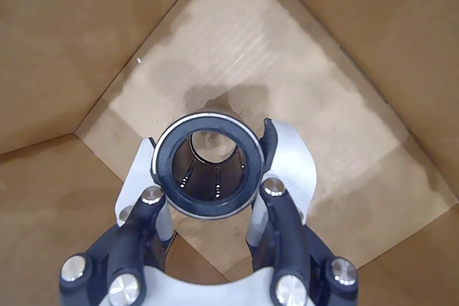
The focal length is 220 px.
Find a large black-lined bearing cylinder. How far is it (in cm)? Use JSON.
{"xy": [203, 186], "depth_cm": 11.5}
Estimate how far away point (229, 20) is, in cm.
16.7
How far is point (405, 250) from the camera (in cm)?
18.0
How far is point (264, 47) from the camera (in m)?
0.168
